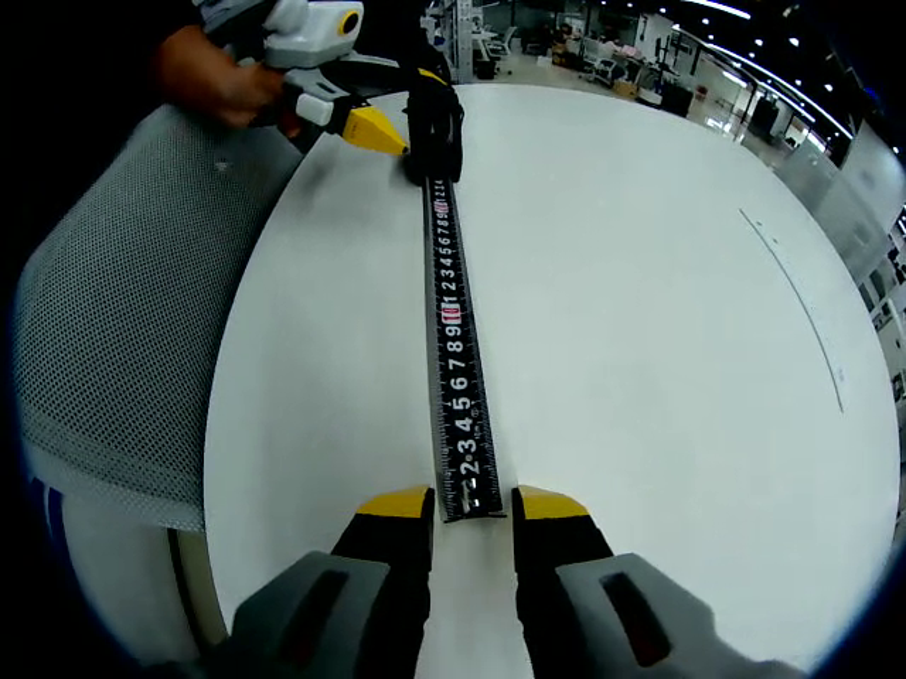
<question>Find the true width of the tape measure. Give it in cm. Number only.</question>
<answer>2.5</answer>
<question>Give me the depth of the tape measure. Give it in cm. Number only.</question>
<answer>13.1</answer>
